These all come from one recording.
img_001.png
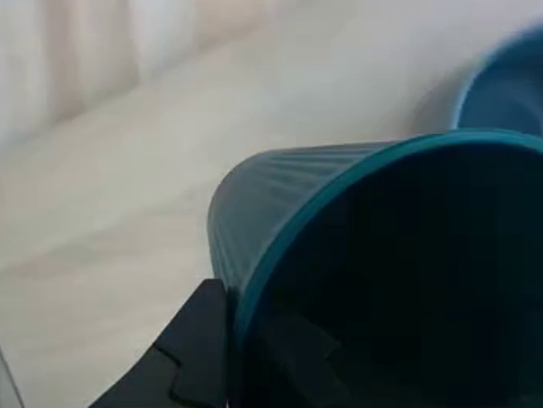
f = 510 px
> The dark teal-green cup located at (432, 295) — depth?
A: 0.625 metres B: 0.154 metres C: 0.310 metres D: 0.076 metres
B: 0.154 metres
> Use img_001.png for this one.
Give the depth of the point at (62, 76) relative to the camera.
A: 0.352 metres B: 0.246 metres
A: 0.352 metres
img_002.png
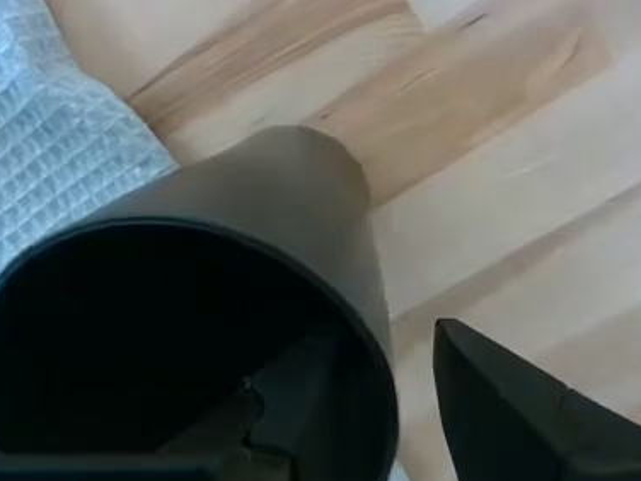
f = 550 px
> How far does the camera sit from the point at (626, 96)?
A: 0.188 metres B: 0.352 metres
A: 0.188 metres
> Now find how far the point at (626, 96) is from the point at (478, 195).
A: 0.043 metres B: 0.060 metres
B: 0.060 metres
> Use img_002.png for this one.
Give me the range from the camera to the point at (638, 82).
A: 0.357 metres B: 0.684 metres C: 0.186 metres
C: 0.186 metres
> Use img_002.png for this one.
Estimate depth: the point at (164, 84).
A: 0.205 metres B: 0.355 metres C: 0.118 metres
A: 0.205 metres
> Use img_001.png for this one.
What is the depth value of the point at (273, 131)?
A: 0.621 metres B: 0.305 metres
B: 0.305 metres
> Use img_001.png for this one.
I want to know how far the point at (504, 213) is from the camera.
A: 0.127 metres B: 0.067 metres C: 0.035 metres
A: 0.127 metres
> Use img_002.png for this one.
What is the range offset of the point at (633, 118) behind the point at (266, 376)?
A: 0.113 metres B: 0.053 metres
A: 0.113 metres
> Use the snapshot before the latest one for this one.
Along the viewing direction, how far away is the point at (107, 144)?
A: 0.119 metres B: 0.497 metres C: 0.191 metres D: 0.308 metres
D: 0.308 metres
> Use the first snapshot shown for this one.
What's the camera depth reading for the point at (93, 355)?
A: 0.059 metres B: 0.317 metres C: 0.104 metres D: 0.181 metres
B: 0.317 metres
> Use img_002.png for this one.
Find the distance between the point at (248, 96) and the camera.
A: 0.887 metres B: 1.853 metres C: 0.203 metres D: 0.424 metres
C: 0.203 metres
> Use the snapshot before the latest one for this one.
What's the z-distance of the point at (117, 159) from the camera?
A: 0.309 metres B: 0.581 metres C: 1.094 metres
A: 0.309 metres
